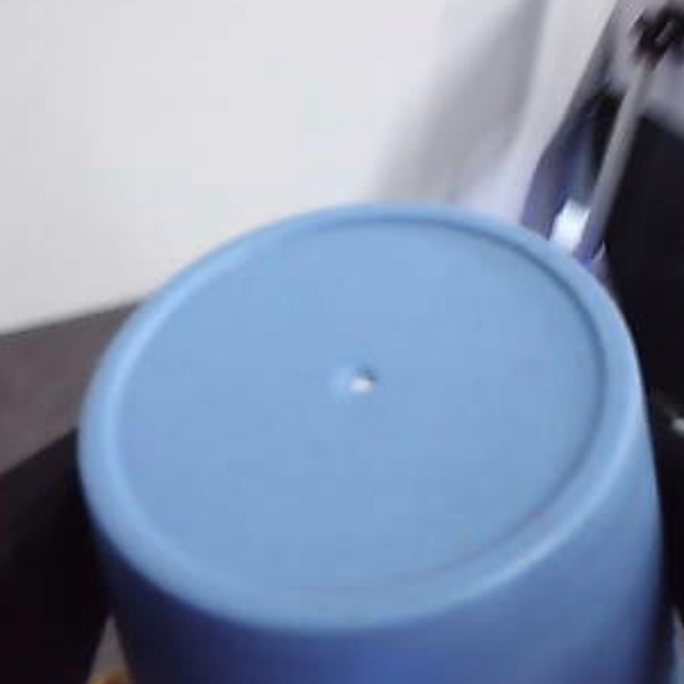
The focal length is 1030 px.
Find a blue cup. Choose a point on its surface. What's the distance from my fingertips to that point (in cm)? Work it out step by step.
Where the fingertips would meet: pixel (388, 432), depth ≈ 13.3 cm
Blue cup: pixel (369, 478), depth ≈ 9.2 cm
Forward = object depth − fingertip depth = 9.2 − 13.3 = -4.1 cm
Right of the fingertips ≈ -0.2 cm
Down from the fingertips ≈ -0.4 cm
Distance = √(forward² + right² + down²) = √((-4.1)² + (-0.2)² + (-0.4)²) = 4.1 cm
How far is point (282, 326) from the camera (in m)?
0.11
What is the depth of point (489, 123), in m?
1.28
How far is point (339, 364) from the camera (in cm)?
10.1
